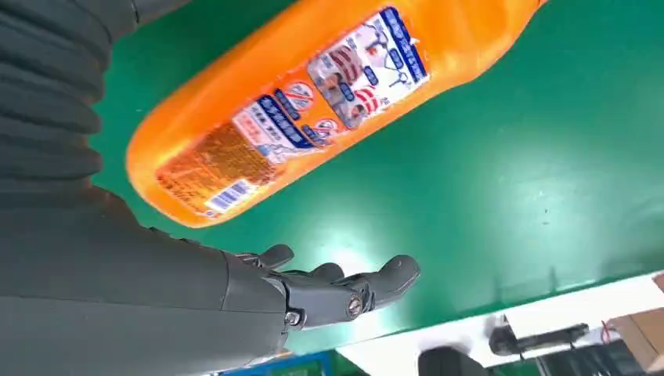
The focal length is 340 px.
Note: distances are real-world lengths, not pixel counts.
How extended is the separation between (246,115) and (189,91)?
1.42 inches

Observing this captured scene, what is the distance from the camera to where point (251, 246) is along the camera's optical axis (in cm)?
38.8

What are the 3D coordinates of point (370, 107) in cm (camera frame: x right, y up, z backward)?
(2.1, 4.6, -18.7)

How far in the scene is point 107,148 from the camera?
0.274 meters

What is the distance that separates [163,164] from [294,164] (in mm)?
76

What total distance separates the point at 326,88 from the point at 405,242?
28.5cm

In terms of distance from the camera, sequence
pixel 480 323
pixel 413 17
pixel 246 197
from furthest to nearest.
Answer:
pixel 480 323
pixel 246 197
pixel 413 17

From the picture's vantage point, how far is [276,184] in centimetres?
21.8

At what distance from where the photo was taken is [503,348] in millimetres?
763

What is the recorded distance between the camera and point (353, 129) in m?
0.196

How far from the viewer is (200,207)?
21.9cm

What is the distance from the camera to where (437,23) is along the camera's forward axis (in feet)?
0.530

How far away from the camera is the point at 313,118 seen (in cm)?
18.6

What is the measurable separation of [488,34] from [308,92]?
0.307 feet

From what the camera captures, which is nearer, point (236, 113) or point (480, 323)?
point (236, 113)

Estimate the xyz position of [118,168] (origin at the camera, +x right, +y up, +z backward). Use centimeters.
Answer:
(-18.5, 1.9, -29.0)

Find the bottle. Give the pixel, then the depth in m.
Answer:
(314, 103), 0.180 m

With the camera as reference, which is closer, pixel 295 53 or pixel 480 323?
pixel 295 53
